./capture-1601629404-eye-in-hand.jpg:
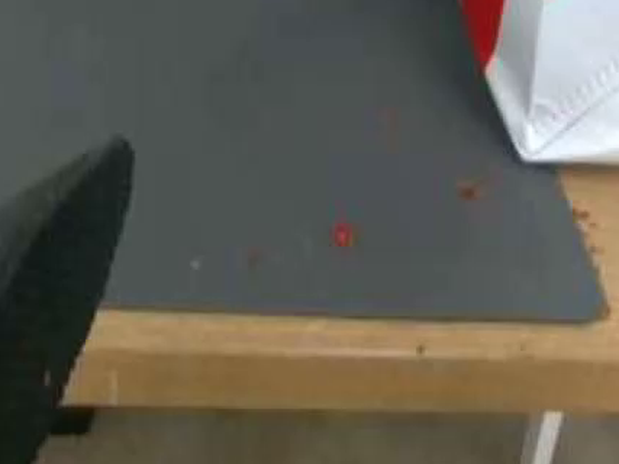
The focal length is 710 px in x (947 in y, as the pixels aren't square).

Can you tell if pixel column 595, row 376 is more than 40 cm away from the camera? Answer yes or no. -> no
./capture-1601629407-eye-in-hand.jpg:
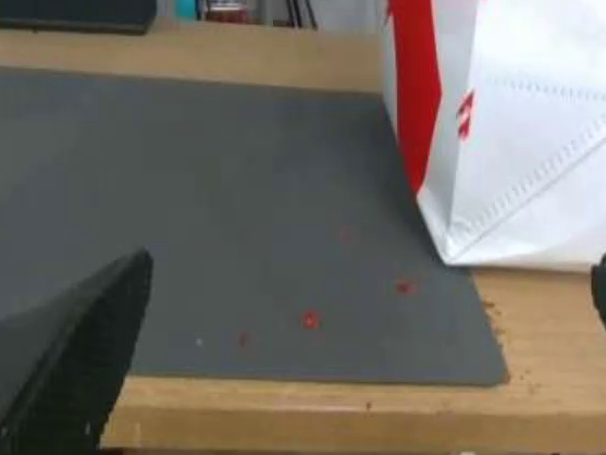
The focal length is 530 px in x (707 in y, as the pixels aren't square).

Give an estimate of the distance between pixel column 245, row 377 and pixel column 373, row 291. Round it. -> As the crow flies, pixel column 245, row 377 to pixel column 373, row 291 is 10 cm.
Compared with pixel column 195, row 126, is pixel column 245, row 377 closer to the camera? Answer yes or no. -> yes
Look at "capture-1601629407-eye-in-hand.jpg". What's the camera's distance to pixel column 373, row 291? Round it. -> Along the camera's viewing axis, pixel column 373, row 291 is 32 cm out.
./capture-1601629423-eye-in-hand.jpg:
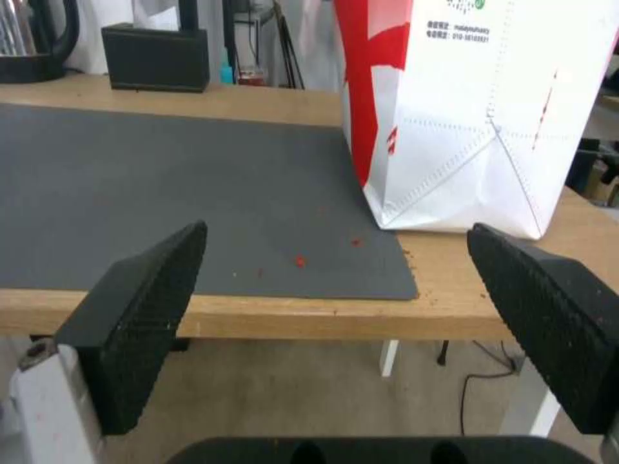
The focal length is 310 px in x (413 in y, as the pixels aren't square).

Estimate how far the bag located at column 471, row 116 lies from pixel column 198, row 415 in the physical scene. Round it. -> The actual distance between pixel column 198, row 415 and the bag located at column 471, row 116 is close to 103 cm.
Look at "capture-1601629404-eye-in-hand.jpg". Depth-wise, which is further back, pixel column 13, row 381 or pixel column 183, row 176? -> Between pixel column 13, row 381 and pixel column 183, row 176, the one lying at greater depth is pixel column 183, row 176.
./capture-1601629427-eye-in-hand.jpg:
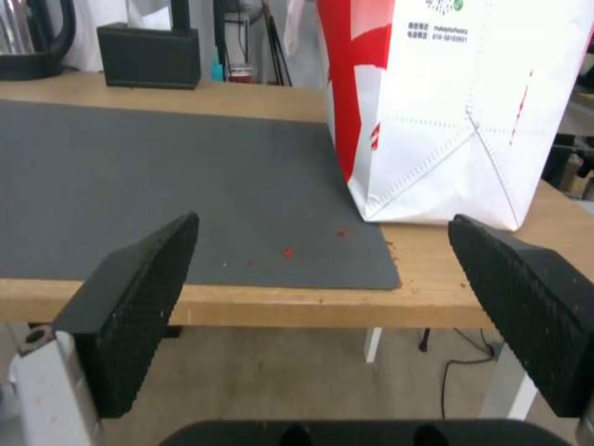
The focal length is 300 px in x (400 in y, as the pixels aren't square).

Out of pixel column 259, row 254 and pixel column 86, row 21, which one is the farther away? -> Comparing pixel column 259, row 254 with pixel column 86, row 21, the object at greater depth is pixel column 86, row 21.
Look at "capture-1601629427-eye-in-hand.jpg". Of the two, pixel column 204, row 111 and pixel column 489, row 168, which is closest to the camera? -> Between pixel column 204, row 111 and pixel column 489, row 168, the lens is nearest to pixel column 489, row 168.
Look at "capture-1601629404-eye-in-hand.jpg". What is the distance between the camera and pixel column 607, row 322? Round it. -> Pixel column 607, row 322 has a depth from the camera of 26 cm.
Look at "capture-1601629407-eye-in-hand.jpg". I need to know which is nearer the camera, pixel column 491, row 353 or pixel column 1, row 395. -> For pixel column 491, row 353 versus pixel column 1, row 395, closer to the camera is pixel column 1, row 395.
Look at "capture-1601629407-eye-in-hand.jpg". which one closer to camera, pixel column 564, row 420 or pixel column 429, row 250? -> Looking at pixel column 564, row 420 and pixel column 429, row 250, the camera sits closer to pixel column 564, row 420.
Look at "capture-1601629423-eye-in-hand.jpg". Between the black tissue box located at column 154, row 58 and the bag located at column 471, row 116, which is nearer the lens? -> Of the two, the bag located at column 471, row 116 and the black tissue box located at column 154, row 58, the one nearest the camera is the bag.
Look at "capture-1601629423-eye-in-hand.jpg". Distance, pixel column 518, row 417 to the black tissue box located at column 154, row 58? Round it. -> The estimated distance from the black tissue box located at column 154, row 58 to pixel column 518, row 417 is 85 cm.
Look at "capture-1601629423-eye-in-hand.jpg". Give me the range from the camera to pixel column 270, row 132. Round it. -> The distance between the camera and pixel column 270, row 132 comes out to 58 cm.
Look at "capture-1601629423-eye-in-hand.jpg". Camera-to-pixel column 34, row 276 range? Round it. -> Looking through the camera, pixel column 34, row 276 is about 26 cm away.
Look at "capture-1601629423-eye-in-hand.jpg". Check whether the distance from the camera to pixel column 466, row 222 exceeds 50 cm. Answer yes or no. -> no
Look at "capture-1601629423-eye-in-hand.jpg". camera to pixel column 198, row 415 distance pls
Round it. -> Pixel column 198, row 415 has a depth from the camera of 101 cm.
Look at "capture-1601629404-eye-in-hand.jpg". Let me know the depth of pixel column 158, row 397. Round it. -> From where the picture was taken, pixel column 158, row 397 is about 26 cm away.
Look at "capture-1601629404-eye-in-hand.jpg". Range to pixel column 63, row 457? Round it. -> Along the camera's viewing axis, pixel column 63, row 457 is 121 cm out.
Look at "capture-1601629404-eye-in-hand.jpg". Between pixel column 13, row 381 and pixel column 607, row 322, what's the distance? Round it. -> The estimated distance from pixel column 607, row 322 to pixel column 13, row 381 is 23 cm.
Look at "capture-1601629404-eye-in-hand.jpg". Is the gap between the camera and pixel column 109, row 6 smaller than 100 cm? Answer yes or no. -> yes
